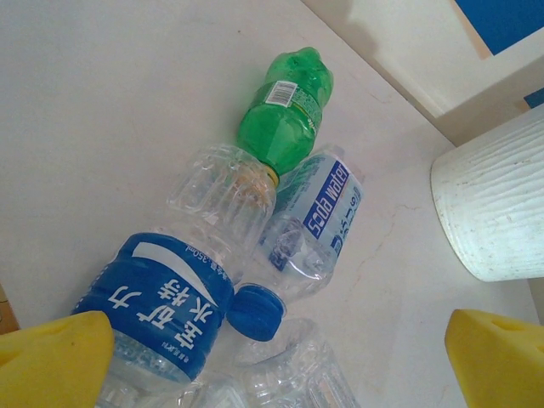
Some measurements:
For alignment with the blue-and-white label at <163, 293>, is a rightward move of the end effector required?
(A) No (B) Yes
A
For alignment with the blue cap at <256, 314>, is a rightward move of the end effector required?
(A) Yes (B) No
B
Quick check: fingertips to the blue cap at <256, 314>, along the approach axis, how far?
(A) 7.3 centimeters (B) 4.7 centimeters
A
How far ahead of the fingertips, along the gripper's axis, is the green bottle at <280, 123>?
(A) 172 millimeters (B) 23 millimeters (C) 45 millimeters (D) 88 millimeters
A
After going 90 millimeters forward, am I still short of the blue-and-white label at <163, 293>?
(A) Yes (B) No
B
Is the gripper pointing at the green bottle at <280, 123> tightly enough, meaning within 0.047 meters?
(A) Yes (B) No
A
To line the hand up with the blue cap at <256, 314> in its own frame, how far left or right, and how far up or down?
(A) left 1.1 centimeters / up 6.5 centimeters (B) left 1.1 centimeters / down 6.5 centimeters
B
